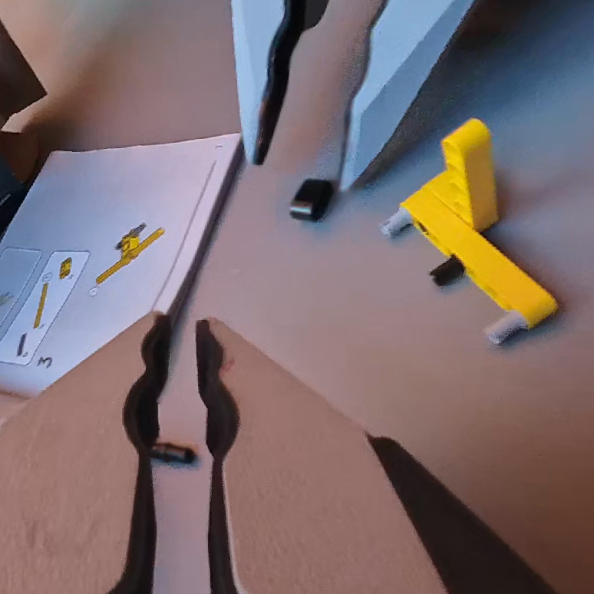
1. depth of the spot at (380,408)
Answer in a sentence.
From the lens, the spot at (380,408) is about 6.7 inches away.
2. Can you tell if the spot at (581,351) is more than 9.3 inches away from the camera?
No.
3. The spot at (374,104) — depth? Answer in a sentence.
The spot at (374,104) appears at a camera distance of 7.7 inches.
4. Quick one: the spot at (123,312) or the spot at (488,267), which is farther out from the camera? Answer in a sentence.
Comparing how far the spot at (488,267) and the spot at (123,312) are from the camera, the farther is the spot at (123,312).
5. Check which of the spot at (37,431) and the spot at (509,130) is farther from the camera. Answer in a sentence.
Between the spot at (37,431) and the spot at (509,130), the more distant from the lens is the spot at (509,130).
